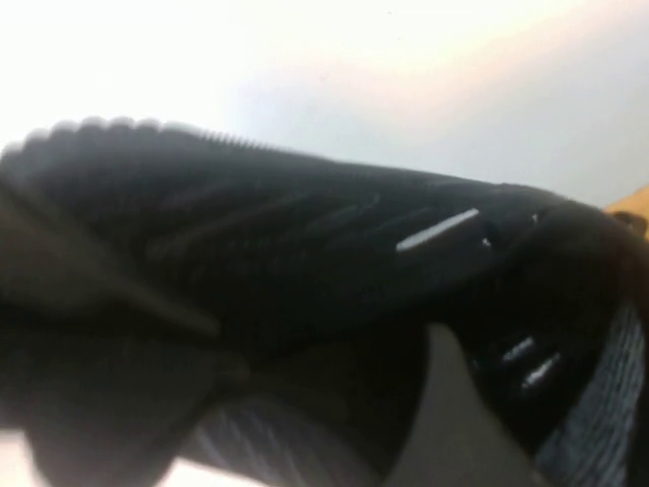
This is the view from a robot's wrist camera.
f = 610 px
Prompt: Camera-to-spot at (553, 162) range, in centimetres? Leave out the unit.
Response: 41.7

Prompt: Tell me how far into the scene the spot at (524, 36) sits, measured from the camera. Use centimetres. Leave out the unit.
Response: 45.5

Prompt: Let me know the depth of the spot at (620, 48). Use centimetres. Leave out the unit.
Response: 43.7

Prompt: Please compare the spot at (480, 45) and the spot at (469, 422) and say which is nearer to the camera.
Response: spot at (469, 422)

